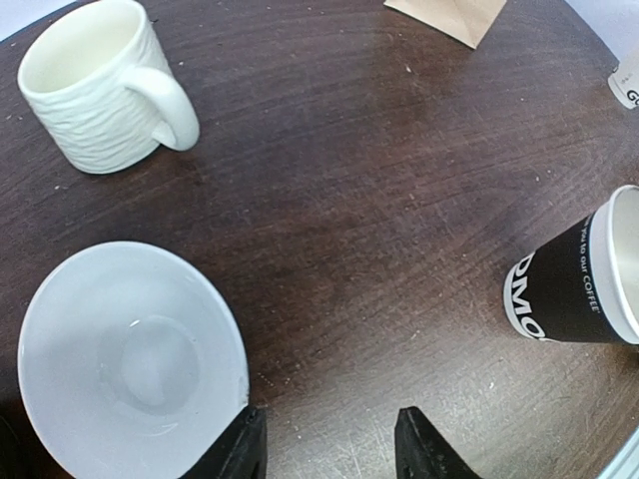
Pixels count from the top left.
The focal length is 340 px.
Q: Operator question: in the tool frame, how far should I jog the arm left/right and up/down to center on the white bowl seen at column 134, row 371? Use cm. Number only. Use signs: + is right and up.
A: -11.3, -4.4
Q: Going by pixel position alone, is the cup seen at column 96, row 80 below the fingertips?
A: no
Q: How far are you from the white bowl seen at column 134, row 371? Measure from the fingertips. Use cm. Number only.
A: 13.3
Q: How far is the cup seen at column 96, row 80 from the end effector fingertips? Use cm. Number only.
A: 19.3
